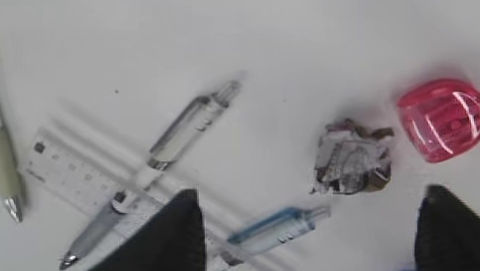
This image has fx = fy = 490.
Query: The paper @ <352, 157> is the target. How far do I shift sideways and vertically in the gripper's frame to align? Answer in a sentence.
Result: It's 23 mm right and 49 mm down.
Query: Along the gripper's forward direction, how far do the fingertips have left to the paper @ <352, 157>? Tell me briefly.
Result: The paper @ <352, 157>: 100 mm.
